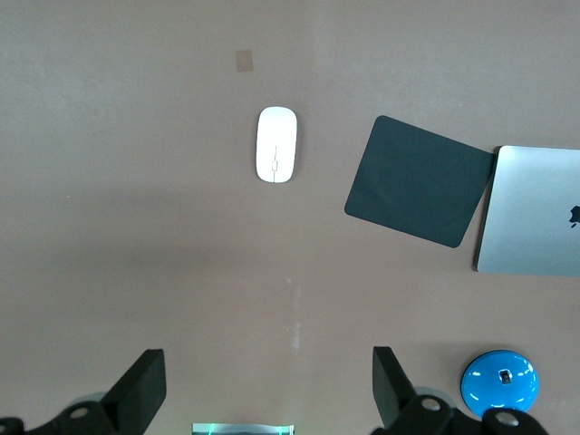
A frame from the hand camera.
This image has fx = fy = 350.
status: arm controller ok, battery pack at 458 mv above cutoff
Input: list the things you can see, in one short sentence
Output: there's a white mouse, a dark rectangular mat, a silver laptop, a shiny blue round object and black gripper parts.
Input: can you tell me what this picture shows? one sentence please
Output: it's a view down onto a plain beige-grey surface with a white mouse, a dark mat, a silver laptop and a round blue object, with black gripper parts at the bottom edge.
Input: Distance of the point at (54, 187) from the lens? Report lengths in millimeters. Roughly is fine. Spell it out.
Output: Five hundred forty-nine millimetres
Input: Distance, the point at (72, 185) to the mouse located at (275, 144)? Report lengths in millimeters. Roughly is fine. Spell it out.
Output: Three hundred twenty-six millimetres
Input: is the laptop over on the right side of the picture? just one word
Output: yes
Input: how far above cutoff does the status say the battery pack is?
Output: 458 mv
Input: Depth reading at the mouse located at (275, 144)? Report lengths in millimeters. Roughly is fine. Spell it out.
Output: Five hundred twenty-three millimetres
